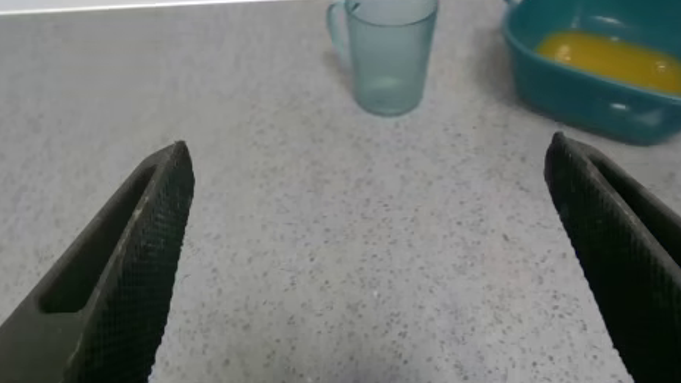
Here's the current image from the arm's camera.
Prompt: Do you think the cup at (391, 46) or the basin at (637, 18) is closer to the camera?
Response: The cup is nearer.

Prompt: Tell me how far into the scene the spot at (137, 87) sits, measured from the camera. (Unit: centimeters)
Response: The depth is 53.3 cm.

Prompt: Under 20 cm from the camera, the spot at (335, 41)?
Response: No.

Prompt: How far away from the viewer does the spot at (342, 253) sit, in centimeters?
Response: I'd say 38.1 cm.

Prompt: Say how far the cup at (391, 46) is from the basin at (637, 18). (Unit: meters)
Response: approx 0.301 m

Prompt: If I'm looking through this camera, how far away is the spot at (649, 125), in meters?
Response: Depth: 0.398 m.

